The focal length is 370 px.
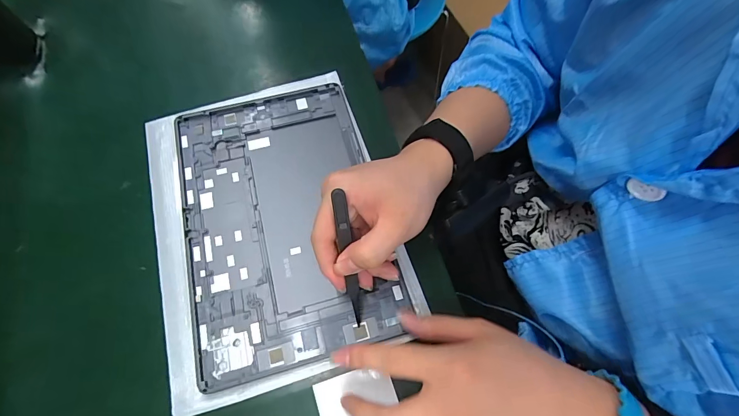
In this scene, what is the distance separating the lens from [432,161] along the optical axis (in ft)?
0.92

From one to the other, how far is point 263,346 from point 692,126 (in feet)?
1.01

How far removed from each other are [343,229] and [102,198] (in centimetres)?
25.1

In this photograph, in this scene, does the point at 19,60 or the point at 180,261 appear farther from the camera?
the point at 19,60

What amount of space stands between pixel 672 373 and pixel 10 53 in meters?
0.64

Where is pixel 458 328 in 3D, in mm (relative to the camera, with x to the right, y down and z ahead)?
(61, 83, 255)

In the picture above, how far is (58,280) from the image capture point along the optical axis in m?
0.31

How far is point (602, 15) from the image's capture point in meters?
0.23

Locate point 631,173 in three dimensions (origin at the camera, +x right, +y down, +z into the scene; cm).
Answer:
(16.3, -2.1, 22.9)

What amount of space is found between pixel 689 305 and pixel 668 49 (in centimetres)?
13.8

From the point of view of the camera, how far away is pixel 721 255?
0.19 metres

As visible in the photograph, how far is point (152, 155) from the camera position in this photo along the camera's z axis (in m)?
0.36

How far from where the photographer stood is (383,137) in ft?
4.24

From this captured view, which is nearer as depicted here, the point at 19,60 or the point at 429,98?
the point at 19,60

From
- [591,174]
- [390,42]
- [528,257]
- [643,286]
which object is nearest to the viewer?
[643,286]

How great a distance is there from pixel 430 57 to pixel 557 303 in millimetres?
1082

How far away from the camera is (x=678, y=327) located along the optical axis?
19.7 centimetres

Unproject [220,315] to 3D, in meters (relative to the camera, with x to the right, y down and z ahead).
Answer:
(-0.118, 0.085, 0.292)

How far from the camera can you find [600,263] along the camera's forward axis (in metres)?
0.30

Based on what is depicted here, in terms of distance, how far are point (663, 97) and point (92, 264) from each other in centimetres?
43.5

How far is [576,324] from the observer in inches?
11.59

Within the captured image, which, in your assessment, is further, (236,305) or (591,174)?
(236,305)

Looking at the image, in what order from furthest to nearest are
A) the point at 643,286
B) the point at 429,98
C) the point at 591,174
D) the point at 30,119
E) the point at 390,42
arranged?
1. the point at 429,98
2. the point at 390,42
3. the point at 30,119
4. the point at 591,174
5. the point at 643,286
